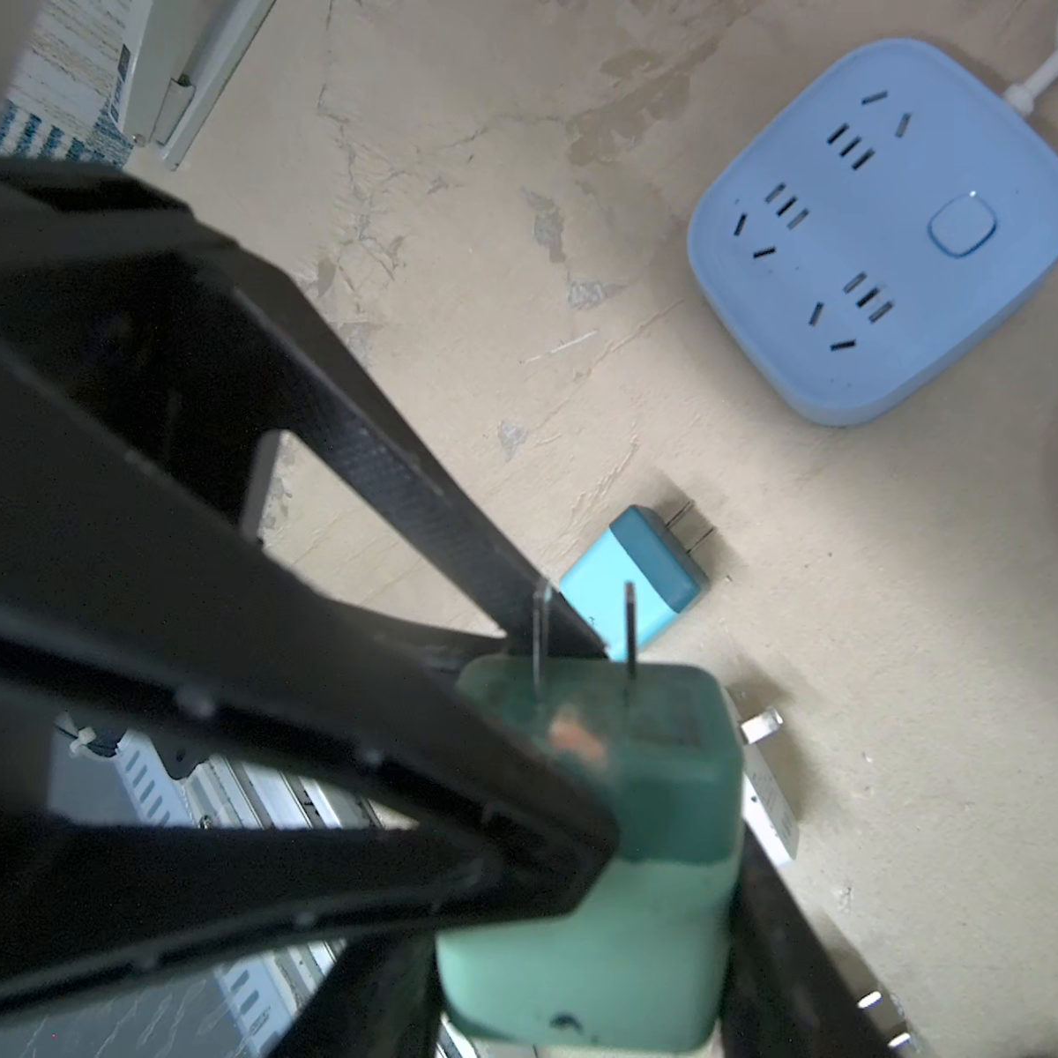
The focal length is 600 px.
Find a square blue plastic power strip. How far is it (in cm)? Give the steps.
Position in the image: (883, 226)
Opposite edges: (781, 114), (976, 341)
Apparent size = √((976 − 781)² + (341 − 114)²) = 299 px
True size ≈ 9.9 cm
Distance from the camera = focal length × true size ÷ apparent size = 600 × 9.9 ÷ 299 = 19.9 cm
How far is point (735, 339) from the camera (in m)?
0.22
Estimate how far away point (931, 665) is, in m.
0.21
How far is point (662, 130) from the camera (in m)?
0.26
